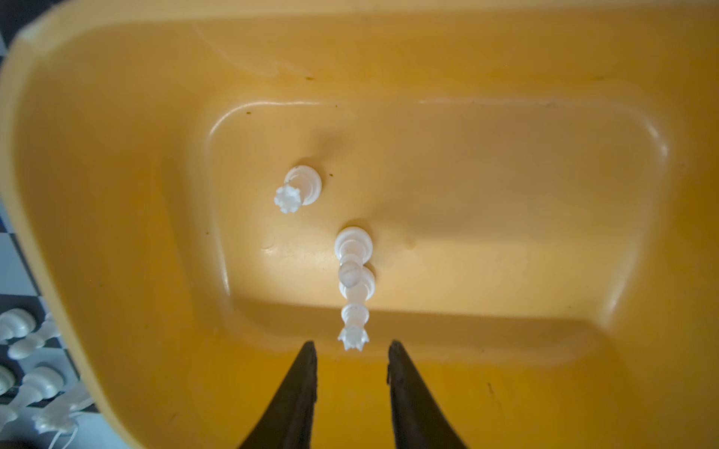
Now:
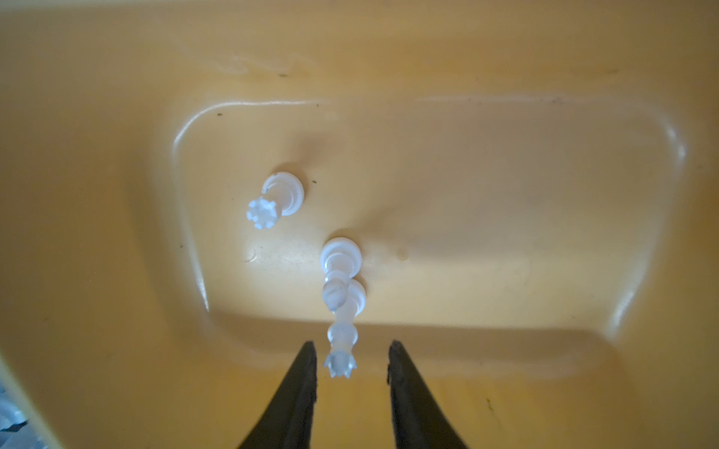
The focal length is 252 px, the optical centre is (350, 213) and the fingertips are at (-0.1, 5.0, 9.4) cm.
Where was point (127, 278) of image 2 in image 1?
[162, 258]
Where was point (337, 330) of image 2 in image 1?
[351, 308]
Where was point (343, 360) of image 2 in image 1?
[357, 334]
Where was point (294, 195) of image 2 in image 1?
[313, 186]
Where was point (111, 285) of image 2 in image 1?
[149, 264]
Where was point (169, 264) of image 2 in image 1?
[196, 249]
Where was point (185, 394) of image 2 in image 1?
[207, 370]
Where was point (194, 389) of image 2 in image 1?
[215, 366]
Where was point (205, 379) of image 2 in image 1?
[224, 358]
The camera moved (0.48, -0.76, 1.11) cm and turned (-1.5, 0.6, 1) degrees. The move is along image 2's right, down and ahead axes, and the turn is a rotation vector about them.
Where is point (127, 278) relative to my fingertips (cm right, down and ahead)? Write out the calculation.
Match in image 1: (162, 258)
Lens distortion: small
With the camera's turn undone = (162, 258) rotated by (1.5, -0.6, -1) degrees = (159, 255)
Shift in x = 159 - 127 = 32 px
Pixels from centre = 159 - 350 = -191 px
Depth = (focal length * move right - pixels from centre * move ahead) / shift = (252 * 0.48 - (-191) * 1.11) / 32 = (120.96 - (-212.01)) / 32 = 332.97 / 32 = 10.4 cm
Right of the camera ~ -9.2 cm
Down from the camera ~ 2.5 cm
Offset = (right, down, depth) - fingertips = (-9.2, 2.5, 10.4) - (-0.1, 5.0, 9.4) = (-9.1, -2.5, 1.0) cm
Is that point where the fingertips would close? no
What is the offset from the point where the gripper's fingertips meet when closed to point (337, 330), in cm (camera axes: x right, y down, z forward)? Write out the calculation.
Match in image 1: (351, 308)
Lens distortion: small
With the camera's turn undone = (351, 308) rotated by (1.5, -0.6, -1) degrees = (350, 301)
Shift in y = 301 - 330 = -29 px
Pixels from centre = 301 - 213 = 88 px
Depth = (focal length * move down - pixels from centre * move ahead) / shift = (252 * (-0.76) - 88 * 1.11) / (-29) = (-191.52 - 97.68) / (-29) = -289.2 / (-29) = 10.0 cm
Right of the camera ~ -0.5 cm
Down from the camera ~ 4.4 cm
Offset = (right, down, depth) - fingertips = (-0.5, 4.4, 10.0) - (-0.1, 5.0, 9.4) = (-0.4, -0.6, 0.6) cm
Is that point where the fingertips would close? maybe
